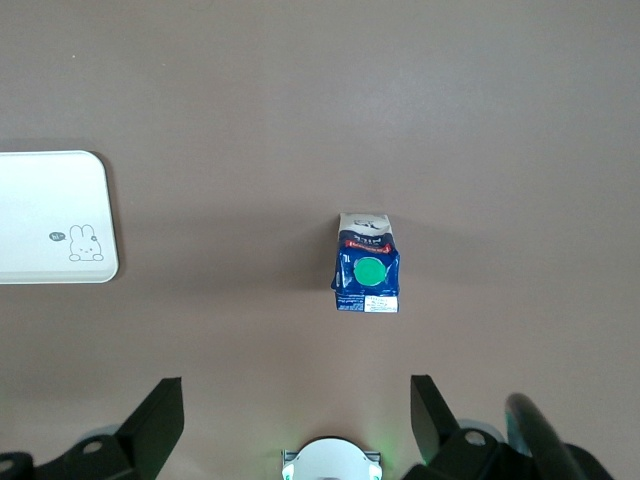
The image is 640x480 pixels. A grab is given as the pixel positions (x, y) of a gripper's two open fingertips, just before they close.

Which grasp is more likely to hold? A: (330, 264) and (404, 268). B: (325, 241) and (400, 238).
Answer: A

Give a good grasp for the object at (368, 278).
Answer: [[328, 267], [403, 274]]

